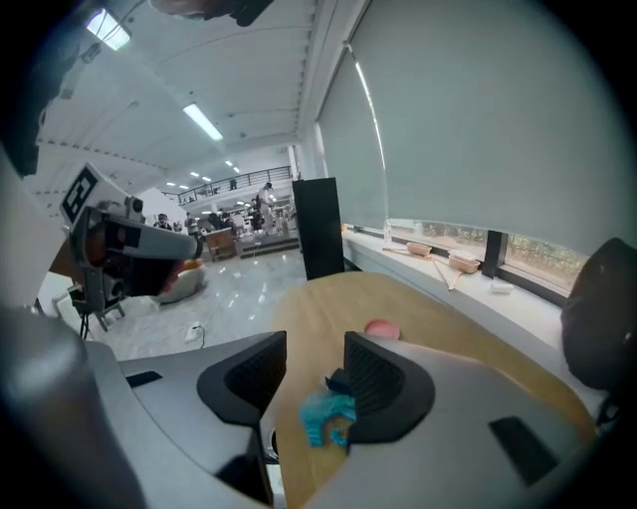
### Tell me: the surface at (281,122) or the surface at (429,236), which is nearer the camera?
a. the surface at (281,122)
b. the surface at (429,236)
b.

### i need the depth for the surface at (273,297)
a. 58.8 inches
b. 38.9 inches
a.

### What is the true 3D distance from the surface at (273,297) to the surface at (432,269)?
a. 30.0 inches
b. 54.7 inches
b.

### Which is farther out, the surface at (432,269) or the surface at (326,233)?
a. the surface at (432,269)
b. the surface at (326,233)
b.

### Distance of the surface at (441,275) from the lens?
a. 12.4 inches
b. 24.5 inches
c. 6.3 inches
b.

